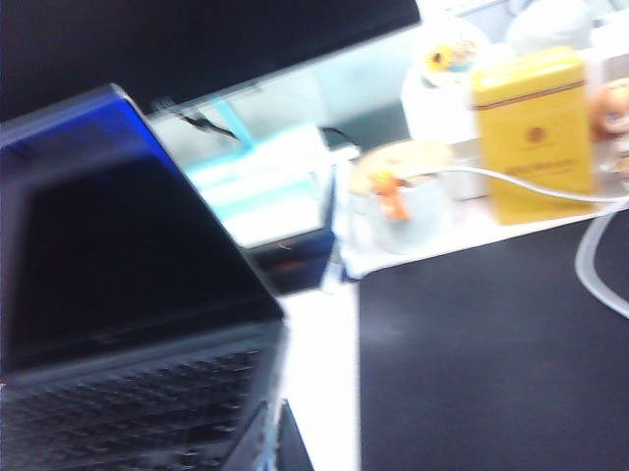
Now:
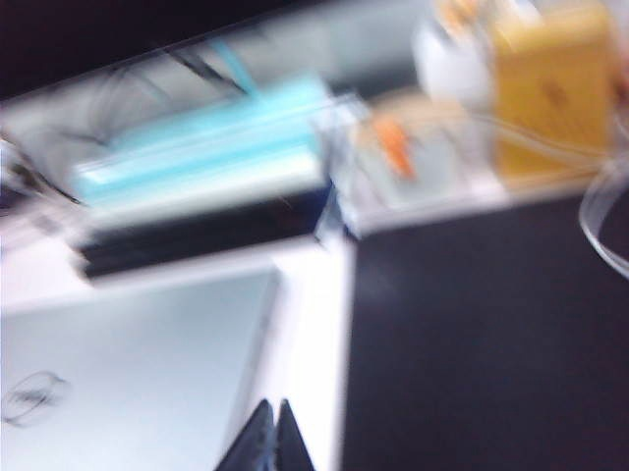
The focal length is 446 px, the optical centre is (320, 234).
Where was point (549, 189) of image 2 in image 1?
[540, 227]
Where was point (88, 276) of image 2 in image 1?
hidden
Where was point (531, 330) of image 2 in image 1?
[531, 368]
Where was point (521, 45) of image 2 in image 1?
[502, 93]
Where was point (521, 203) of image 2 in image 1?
[513, 241]
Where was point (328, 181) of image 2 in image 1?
[325, 225]
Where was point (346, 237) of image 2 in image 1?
[345, 279]
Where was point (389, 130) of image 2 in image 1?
[382, 175]
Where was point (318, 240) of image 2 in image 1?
[318, 284]
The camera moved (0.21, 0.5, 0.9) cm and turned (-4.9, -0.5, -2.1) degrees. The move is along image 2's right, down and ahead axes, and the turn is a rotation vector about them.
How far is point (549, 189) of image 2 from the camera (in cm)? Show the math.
Same point in image 1: (540, 227)
Lens distortion: small
With the camera's turn undone = (540, 227) rotated by (4.9, 0.5, 2.1) degrees = (547, 197)
Parallax in y = 197 - 189 = 8 px, too small to triangulate
Estimated depth ≈ 38.4 cm
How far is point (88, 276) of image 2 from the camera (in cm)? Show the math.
Same point in image 1: hidden, so can't triangulate
Estimated depth ≈ 46.9 cm
